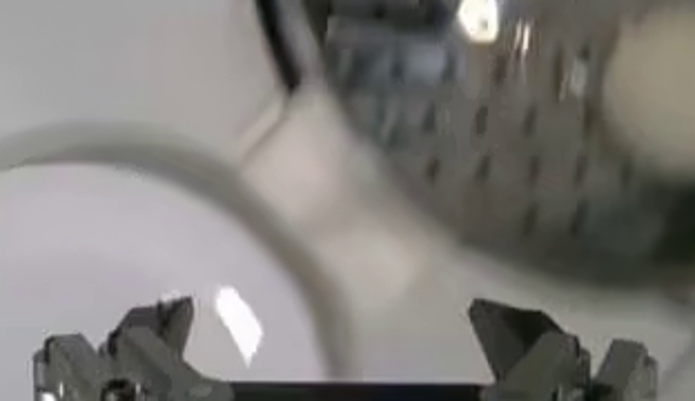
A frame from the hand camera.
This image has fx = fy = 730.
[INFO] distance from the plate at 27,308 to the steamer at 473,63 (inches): 11.6
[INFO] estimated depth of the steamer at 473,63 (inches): 13.1
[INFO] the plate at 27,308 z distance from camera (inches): 16.9
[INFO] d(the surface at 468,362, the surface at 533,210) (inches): 7.7
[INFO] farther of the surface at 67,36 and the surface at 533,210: surface at 67,36
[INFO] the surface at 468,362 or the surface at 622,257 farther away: surface at 468,362
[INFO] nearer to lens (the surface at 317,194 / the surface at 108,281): surface at 317,194
